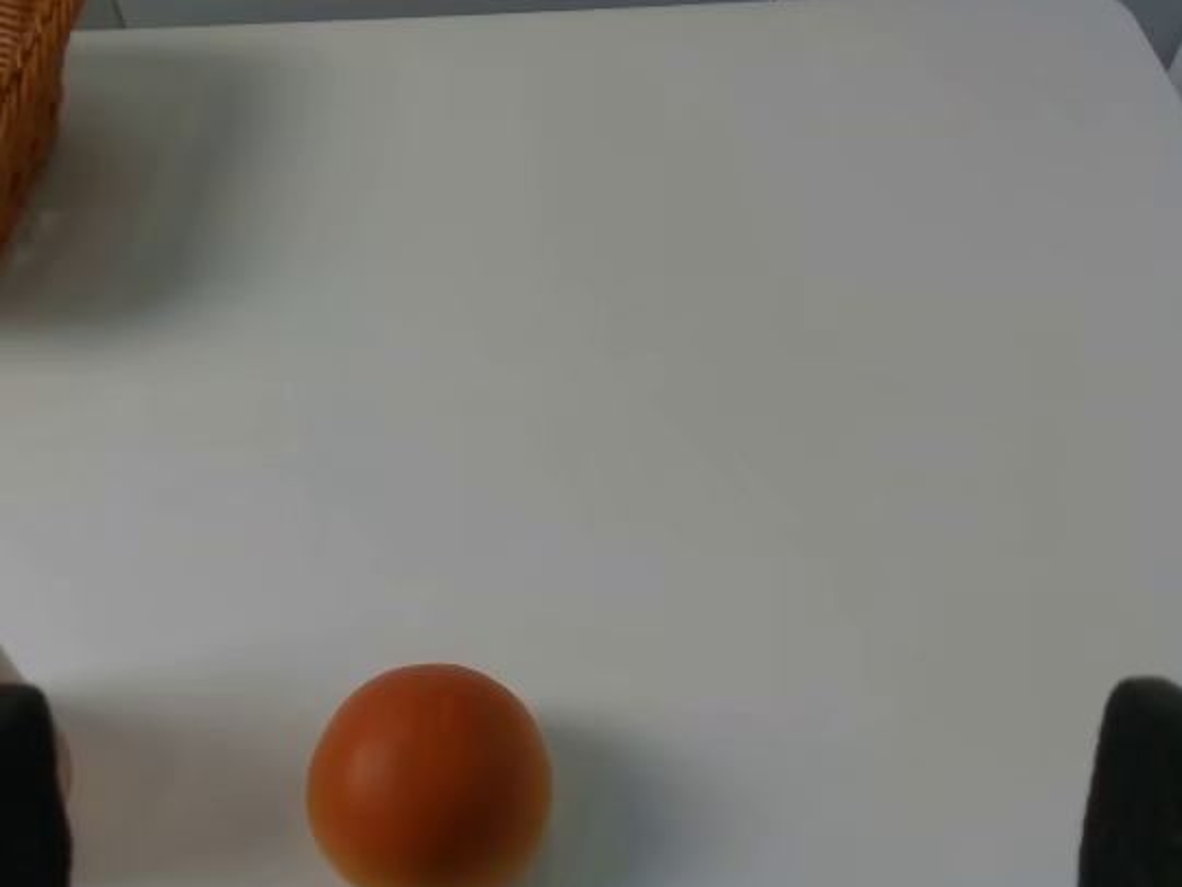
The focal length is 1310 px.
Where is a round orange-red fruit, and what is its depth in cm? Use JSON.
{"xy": [429, 787], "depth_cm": 33.1}
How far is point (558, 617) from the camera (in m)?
0.429
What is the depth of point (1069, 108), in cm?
59.6
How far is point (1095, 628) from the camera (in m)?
0.419
